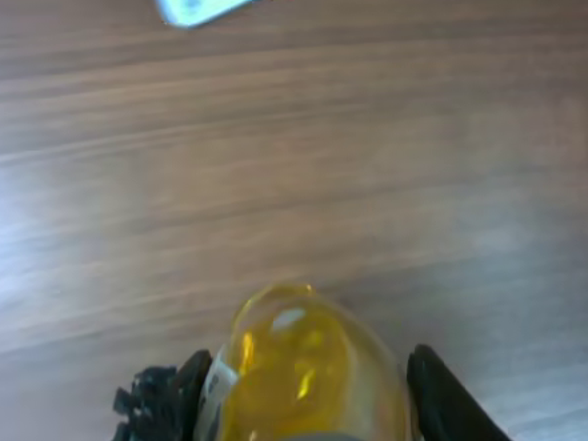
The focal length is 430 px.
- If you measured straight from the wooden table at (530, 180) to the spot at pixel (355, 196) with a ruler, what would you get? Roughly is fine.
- approximately 13 cm
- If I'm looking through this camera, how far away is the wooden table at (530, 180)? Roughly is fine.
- approximately 30 cm
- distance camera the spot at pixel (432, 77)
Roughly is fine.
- approximately 29 cm
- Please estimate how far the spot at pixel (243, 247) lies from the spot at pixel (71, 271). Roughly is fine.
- approximately 10 cm
